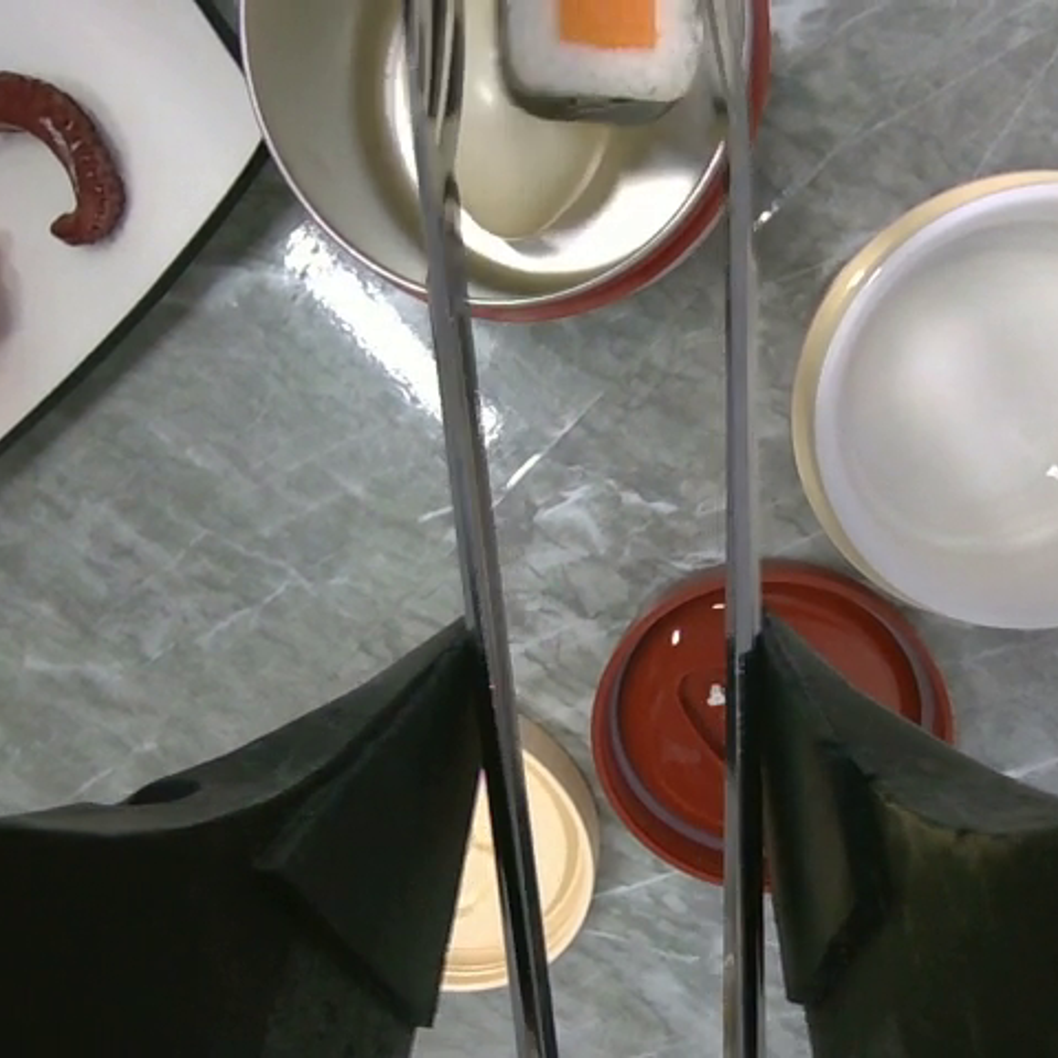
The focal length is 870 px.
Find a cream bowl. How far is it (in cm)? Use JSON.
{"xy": [1039, 386], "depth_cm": 24.8}
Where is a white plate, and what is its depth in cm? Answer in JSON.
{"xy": [148, 65], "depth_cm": 24.7}
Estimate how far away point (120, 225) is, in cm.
26.4
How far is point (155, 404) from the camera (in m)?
0.296
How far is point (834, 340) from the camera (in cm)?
21.2
